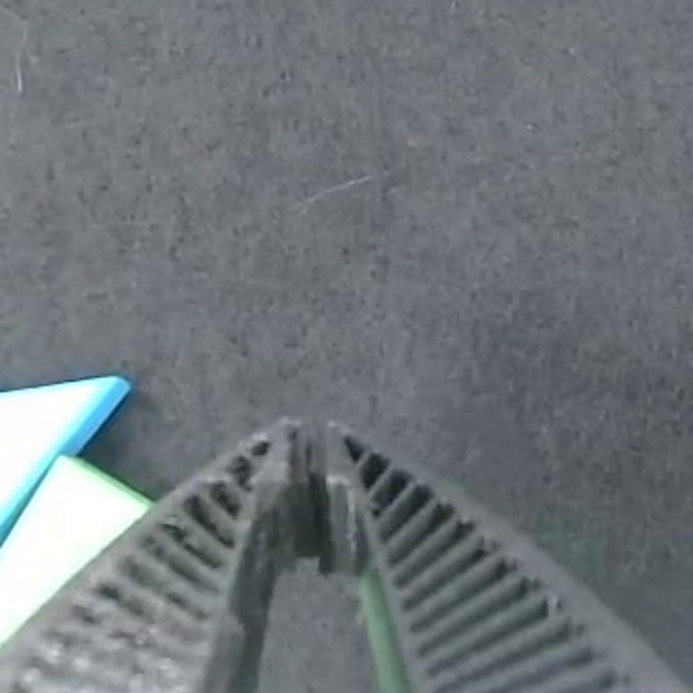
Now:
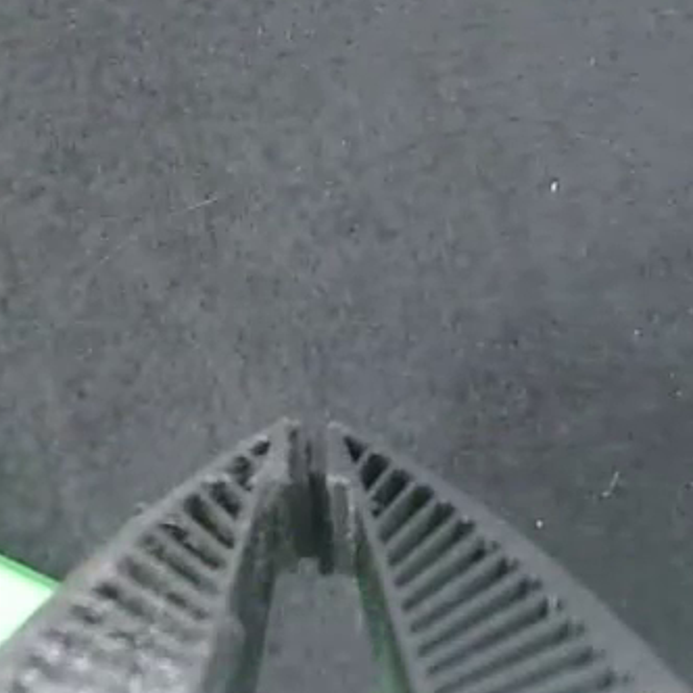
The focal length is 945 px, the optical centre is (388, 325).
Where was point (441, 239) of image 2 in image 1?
[623, 234]
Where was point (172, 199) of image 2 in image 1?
[350, 166]
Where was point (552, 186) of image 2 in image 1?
out of view
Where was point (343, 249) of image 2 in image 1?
[521, 234]
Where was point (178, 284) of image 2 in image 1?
[350, 252]
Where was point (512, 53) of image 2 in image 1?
out of view
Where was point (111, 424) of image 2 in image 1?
[272, 385]
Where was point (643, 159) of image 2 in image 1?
out of view
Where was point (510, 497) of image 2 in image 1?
[674, 504]
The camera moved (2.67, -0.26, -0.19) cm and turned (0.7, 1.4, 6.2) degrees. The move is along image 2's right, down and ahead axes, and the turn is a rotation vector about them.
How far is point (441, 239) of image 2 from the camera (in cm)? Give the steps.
Match in image 1: (623, 234)
Lens distortion: small
With the camera's turn undone = (623, 234) rotated by (-0.7, -1.4, -6.2) degrees = (588, 223)
Disparity in x = 588 - 441 = 147 px
Pixels from centre = 588 - 388 = 200 px
Depth = (focal length * move right - pixels from centre * move ahead) / disparity = (945 * 2.67 - 200 * (-0.19)) / 147 = (2523.15 - (-38)) / 147 = 2561.15 / 147 = 17.4 cm
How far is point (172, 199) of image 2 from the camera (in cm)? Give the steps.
Match in image 1: (350, 166)
Lens distortion: small
With the camera's turn undone = (350, 166) rotated by (-0.7, -1.4, -6.2) degrees = (311, 184)
Disparity in x = 311 - 172 = 139 px
Pixels from centre = 311 - 388 = -77 px
Depth = (focal length * move right - pixels from centre * move ahead) / disparity = (945 * 2.67 - (-77) * (-0.19)) / 139 = (2523.15 - 14.63) / 139 = 2508.52 / 139 = 18.0 cm
